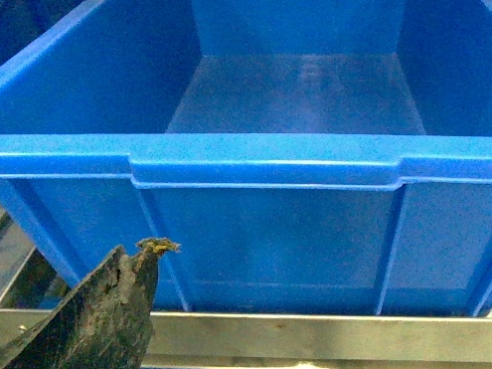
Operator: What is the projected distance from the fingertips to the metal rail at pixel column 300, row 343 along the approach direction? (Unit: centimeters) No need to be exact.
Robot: 11
